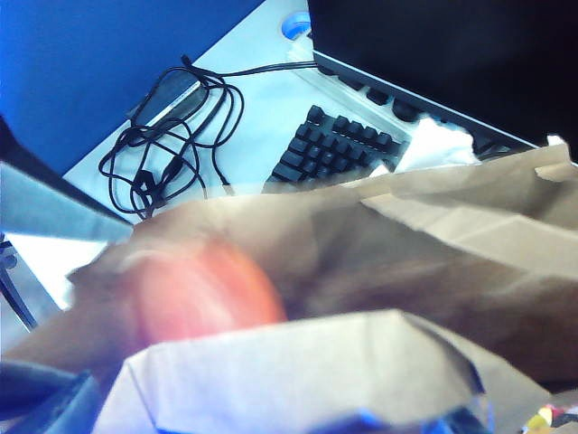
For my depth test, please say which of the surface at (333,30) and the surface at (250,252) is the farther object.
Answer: The surface at (333,30).
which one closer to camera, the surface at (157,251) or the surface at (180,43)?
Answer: The surface at (157,251).
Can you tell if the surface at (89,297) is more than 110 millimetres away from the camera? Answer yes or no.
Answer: Yes.
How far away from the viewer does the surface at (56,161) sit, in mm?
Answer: Approximately 568 millimetres.
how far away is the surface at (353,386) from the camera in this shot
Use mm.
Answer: Approximately 85 millimetres.
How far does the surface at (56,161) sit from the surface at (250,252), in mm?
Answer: Approximately 459 millimetres.
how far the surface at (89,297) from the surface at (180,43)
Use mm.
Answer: Approximately 506 millimetres.
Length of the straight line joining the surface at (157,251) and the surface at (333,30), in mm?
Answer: Approximately 290 millimetres.
